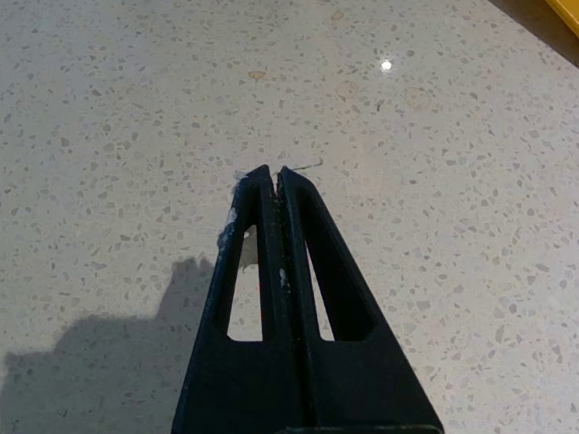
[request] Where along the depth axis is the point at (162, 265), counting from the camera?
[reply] Roughly 22.4 cm.
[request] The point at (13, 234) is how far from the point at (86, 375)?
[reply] Roughly 7.4 cm.
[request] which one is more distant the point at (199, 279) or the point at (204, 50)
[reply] The point at (204, 50).
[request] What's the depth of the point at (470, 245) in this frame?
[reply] Roughly 24.4 cm.
